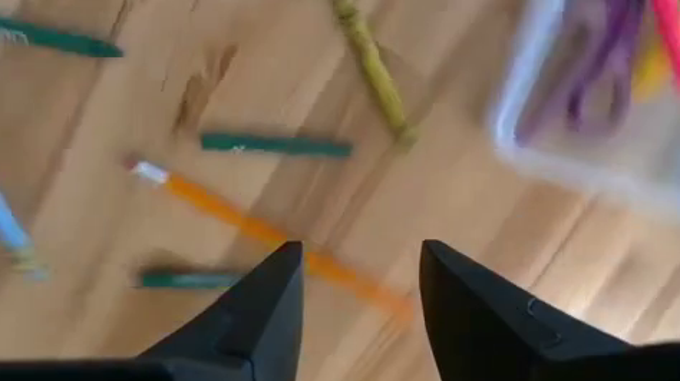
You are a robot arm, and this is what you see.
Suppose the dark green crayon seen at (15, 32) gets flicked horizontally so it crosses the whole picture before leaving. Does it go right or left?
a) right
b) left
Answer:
a
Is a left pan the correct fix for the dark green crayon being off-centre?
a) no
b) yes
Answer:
b
